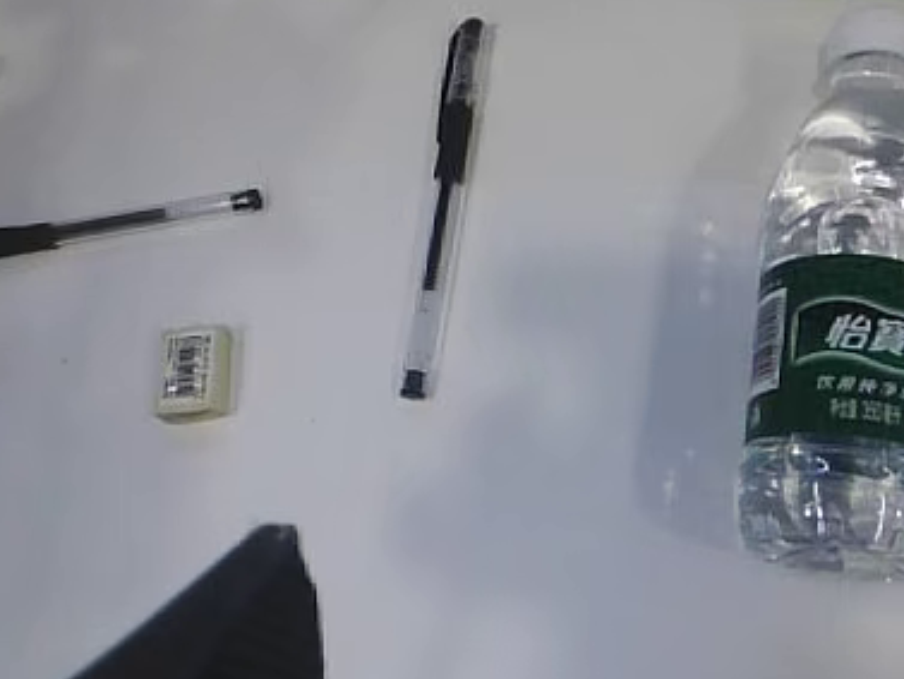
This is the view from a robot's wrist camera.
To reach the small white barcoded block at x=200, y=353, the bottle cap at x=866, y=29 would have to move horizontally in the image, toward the left.
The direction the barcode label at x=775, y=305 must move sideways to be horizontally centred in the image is left.
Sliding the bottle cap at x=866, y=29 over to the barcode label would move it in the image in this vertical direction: down.
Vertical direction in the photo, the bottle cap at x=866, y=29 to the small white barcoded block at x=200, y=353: down.
